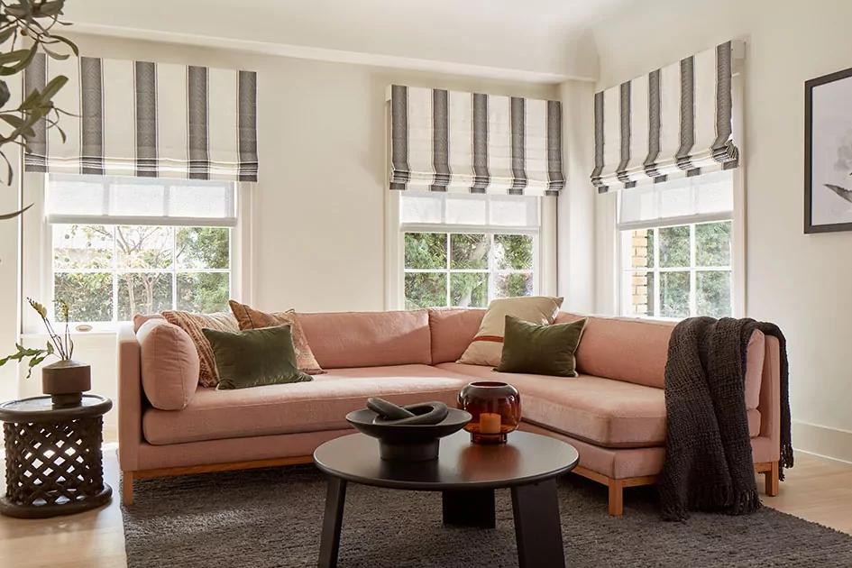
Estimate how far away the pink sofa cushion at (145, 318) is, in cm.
419.9
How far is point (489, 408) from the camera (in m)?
2.787
